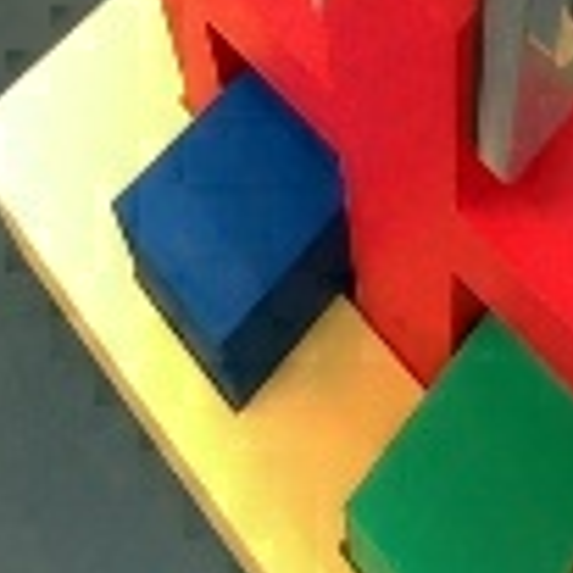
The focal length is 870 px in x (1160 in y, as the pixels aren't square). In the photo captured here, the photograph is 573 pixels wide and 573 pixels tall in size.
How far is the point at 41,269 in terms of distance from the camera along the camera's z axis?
248 mm

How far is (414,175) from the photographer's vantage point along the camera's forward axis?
0.508 feet

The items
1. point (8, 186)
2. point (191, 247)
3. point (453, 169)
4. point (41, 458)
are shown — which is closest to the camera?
point (453, 169)

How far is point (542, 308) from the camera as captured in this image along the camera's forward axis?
0.468 feet

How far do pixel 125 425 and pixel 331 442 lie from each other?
0.087 metres

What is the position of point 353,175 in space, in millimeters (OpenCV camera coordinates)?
(14, -17, 177)

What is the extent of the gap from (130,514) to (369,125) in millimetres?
133

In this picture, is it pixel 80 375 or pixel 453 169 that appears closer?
pixel 453 169

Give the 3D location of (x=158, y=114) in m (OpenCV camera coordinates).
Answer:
(-0.034, -0.035, 0.236)

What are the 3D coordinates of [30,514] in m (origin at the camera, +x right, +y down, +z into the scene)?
(-0.072, 0.048, 0.259)

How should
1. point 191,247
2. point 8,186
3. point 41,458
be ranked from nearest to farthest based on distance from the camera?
point 191,247, point 8,186, point 41,458

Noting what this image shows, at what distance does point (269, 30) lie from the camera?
174mm

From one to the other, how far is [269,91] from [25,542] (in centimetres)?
12.5

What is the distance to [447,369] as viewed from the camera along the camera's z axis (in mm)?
173

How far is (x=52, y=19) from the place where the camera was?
1.059 feet

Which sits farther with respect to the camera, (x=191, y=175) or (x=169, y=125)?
(x=169, y=125)

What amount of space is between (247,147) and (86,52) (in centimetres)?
7.3

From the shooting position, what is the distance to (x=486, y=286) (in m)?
0.155

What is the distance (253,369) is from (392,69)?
0.236ft

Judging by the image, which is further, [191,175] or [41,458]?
[41,458]

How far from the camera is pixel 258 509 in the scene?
0.196 meters

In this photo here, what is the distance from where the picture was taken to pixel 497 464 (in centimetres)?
16.5
